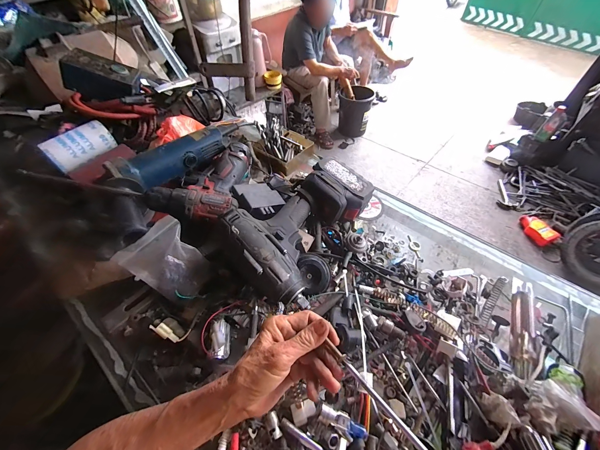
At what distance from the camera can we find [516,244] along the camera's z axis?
68.01 inches

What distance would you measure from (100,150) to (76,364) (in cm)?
77.2

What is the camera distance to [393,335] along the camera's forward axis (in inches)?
13.86

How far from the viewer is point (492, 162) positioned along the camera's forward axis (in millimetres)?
2232

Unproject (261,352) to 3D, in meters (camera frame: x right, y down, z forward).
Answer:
(-0.039, 0.129, 0.260)

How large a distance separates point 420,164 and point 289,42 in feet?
4.798

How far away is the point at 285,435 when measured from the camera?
29.7 centimetres

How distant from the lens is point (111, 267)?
417mm

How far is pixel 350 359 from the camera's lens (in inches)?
13.08

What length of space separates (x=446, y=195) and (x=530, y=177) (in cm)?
72.2

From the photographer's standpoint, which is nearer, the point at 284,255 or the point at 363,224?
the point at 284,255

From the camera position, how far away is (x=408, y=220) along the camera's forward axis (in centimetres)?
49.9

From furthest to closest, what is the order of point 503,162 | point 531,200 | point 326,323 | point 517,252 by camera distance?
point 503,162, point 531,200, point 517,252, point 326,323

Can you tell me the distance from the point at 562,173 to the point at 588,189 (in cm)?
20.7

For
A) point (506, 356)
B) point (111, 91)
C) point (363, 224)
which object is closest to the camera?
point (506, 356)

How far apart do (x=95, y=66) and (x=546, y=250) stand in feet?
7.941

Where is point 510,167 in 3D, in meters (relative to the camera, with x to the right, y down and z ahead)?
(1.755, -0.484, 2.147)

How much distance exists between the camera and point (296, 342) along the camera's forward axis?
261mm

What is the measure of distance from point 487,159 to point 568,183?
0.566 m

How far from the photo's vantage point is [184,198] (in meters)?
0.411

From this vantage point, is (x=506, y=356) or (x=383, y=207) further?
(x=383, y=207)

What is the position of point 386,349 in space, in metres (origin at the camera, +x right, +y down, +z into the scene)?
(0.115, 0.166, 0.342)
